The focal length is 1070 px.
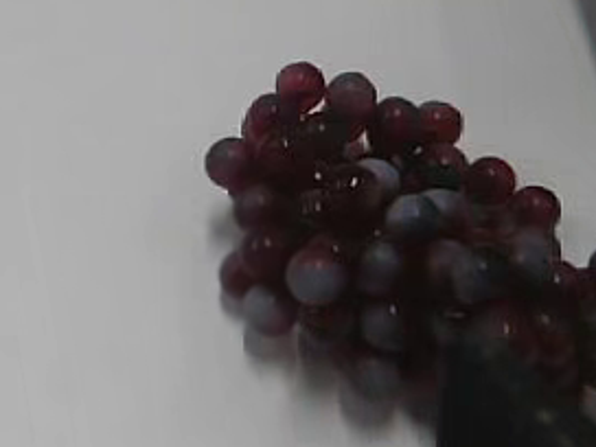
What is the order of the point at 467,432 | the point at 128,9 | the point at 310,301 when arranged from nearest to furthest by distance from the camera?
the point at 467,432 → the point at 310,301 → the point at 128,9

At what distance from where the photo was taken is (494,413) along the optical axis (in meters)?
0.11

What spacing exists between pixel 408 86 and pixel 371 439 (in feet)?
0.49

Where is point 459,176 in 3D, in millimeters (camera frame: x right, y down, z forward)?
(55, -17, 380)

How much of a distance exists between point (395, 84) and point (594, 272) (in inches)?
5.23

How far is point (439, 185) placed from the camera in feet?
1.23

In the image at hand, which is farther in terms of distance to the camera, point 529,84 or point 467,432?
point 529,84

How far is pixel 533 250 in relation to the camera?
321 millimetres

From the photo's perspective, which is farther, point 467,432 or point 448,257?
point 448,257

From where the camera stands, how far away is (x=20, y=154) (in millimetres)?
387

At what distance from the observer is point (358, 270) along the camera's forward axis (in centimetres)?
32.2

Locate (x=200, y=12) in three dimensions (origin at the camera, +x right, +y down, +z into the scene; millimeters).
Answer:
(-40, -88, 440)

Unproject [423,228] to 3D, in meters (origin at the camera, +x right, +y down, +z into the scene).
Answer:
(0.037, 0.001, 0.331)

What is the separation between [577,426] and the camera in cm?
10.2

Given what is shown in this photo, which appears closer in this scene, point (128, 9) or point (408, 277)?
point (408, 277)

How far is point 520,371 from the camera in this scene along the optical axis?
0.11m

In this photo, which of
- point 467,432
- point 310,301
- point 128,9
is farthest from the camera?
point 128,9

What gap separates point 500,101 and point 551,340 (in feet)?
0.49

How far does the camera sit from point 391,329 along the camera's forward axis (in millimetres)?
323

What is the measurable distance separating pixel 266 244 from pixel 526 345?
0.275ft

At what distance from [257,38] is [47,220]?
0.12 m

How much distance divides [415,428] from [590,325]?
0.217 feet

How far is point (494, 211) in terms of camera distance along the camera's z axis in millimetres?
390
